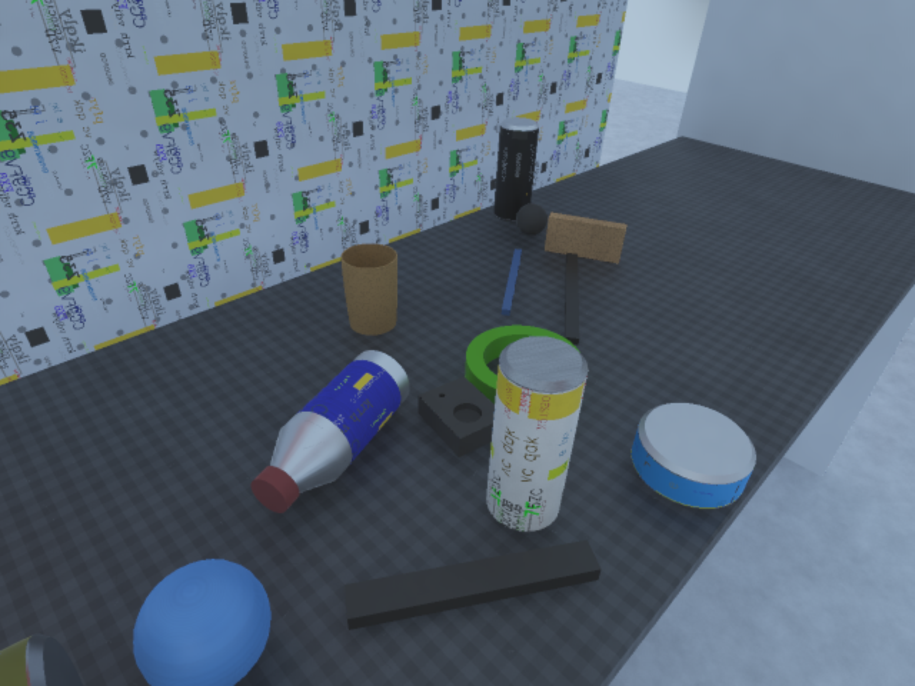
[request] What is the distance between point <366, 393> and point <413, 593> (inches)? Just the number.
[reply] 6.0
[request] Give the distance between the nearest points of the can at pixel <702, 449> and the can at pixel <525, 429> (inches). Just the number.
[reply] 2.7
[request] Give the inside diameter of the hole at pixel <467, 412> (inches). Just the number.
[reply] 0.9
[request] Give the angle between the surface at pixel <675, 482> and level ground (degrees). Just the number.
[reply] 89
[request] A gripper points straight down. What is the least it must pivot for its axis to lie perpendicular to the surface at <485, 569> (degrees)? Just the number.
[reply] 0
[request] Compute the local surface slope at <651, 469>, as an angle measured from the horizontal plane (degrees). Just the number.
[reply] 90
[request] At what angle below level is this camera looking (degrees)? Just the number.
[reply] 35
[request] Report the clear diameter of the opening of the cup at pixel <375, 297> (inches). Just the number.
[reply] 2.1
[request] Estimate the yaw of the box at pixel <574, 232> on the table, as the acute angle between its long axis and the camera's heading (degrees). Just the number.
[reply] 72
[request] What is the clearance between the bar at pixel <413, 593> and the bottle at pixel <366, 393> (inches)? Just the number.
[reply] 2.6
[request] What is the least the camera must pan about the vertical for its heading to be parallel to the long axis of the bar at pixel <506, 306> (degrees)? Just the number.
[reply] 9
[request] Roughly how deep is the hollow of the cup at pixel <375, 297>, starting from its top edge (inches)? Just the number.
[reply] 2.8
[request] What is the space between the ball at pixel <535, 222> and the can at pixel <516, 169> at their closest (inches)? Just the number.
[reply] 0.7
